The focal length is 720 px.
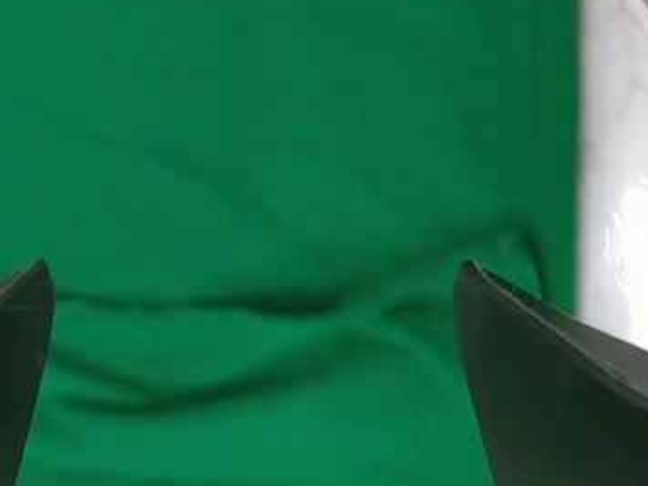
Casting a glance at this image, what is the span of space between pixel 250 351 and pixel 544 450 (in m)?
0.218

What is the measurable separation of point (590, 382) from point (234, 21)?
0.240 metres

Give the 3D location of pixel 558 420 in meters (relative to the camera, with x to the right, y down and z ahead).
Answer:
(0.032, 0.024, 0.105)

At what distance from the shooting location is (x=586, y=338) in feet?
0.351

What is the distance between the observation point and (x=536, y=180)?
0.271 metres

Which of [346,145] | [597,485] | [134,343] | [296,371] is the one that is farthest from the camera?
[134,343]

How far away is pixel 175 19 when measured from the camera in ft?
0.993

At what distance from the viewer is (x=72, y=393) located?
0.354 meters

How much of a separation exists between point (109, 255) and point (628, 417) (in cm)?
28.4

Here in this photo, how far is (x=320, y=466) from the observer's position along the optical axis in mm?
320

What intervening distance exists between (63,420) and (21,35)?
0.193m

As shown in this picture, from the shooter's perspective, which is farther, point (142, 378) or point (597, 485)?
point (142, 378)

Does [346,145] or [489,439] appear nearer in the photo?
[489,439]

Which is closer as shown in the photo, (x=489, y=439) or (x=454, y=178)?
(x=489, y=439)

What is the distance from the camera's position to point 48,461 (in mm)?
369

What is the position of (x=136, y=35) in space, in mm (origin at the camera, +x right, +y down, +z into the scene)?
(-84, -93, 310)

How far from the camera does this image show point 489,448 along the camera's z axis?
13.7 centimetres

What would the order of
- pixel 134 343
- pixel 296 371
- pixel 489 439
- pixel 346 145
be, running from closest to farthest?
pixel 489 439, pixel 346 145, pixel 296 371, pixel 134 343

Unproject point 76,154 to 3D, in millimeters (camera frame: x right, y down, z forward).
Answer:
(-118, -42, 330)

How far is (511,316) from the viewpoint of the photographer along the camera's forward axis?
12.2 cm

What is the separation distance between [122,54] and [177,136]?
0.046 metres

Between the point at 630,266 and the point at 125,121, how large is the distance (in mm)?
216

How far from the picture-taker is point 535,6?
10.23 inches
